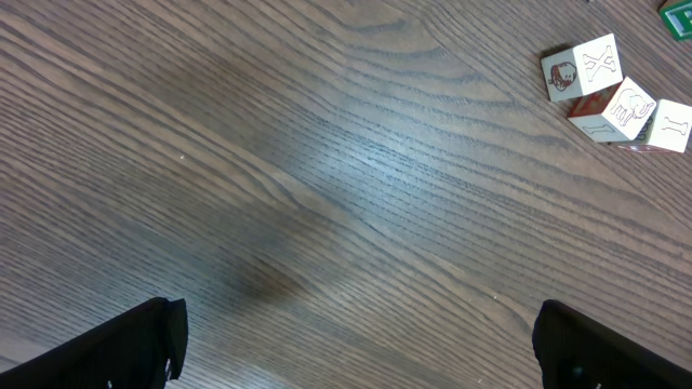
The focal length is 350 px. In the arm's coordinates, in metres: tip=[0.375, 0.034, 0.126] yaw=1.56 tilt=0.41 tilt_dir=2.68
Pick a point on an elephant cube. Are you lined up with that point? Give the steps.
Elephant cube: at (664, 134)
Going straight down, the gripper lands at: (307, 228)
Offset right in the picture ≈ 0.232 m
Offset up in the picture ≈ 0.064 m
Picture right, in the arm's axes = (cos(yaw), sin(yaw)) = (cos(1.56), sin(1.56)) = (0.011, 1.000)
Picture up, in the arm's axes = (-sin(yaw), cos(yaw)) = (-1.000, 0.011)
Move = offset right * picture right + offset up * picture up = 0.232 * (0.011, 1.000) + 0.064 * (-1.000, 0.011) = (-0.061, 0.233) m
Target = tip + move = (0.375, 0.034) + (-0.061, 0.233) = (0.314, 0.267) m
Distance to move = sqrt((-0.061)^2 + 0.233^2) = 0.241 m
Lined up (within 0.02 m)? 0.241 >= 0.02, so no
